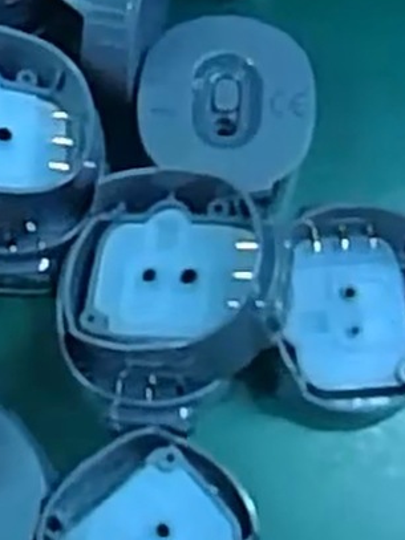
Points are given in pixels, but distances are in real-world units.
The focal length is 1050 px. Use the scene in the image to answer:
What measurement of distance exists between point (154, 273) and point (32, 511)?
0.109ft

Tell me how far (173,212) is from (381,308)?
0.033 m

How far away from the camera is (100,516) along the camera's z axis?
13.4cm

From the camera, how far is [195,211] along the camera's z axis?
13.7 cm

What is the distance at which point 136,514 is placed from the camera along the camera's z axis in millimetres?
134

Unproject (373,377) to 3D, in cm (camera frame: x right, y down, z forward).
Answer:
(2.3, 1.5, 14.4)

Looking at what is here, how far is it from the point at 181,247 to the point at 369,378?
3.2cm

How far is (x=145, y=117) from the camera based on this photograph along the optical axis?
0.147 m

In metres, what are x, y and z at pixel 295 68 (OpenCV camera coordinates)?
(0.013, -0.028, 0.150)

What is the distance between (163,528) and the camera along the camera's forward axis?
13.3cm

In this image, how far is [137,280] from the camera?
5.31 inches

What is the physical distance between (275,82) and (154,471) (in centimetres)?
5.7

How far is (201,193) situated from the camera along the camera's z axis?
13.8cm

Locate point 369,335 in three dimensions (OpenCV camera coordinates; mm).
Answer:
(23, 9, 145)

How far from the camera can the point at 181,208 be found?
137mm

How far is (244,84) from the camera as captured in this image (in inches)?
5.88

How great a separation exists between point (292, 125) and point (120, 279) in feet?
0.111
